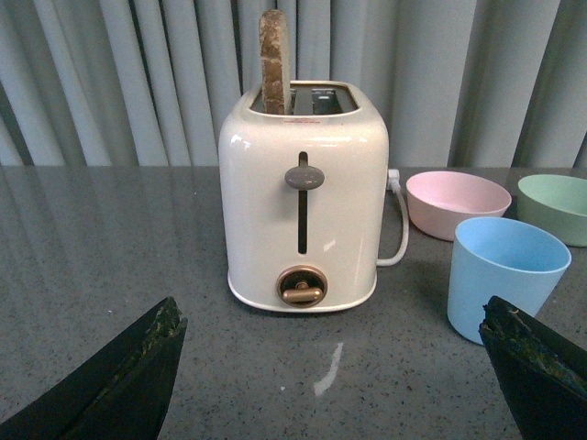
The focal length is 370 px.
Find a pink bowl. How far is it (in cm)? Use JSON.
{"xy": [443, 197], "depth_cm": 48.9}
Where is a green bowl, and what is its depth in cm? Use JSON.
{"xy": [543, 192], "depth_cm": 48.0}
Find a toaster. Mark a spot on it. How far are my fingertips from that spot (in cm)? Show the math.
Where the fingertips would meet: pixel (325, 302), depth ≈ 10.2 cm
Toaster: pixel (304, 171), depth ≈ 22.0 cm
Forward = object depth - fingertip depth = 22.0 - 10.2 = 11.8 cm
Right of the fingertips ≈ -0.2 cm
Down from the fingertips ≈ -5.3 cm
Distance = √(forward² + right² + down²) = √(11.8² + (-0.2)² + (-5.3)²) = 12.9 cm
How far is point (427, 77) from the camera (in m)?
0.542
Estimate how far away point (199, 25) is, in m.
0.517
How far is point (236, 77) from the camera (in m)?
0.550
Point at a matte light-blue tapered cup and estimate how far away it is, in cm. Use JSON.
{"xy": [506, 258], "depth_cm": 30.2}
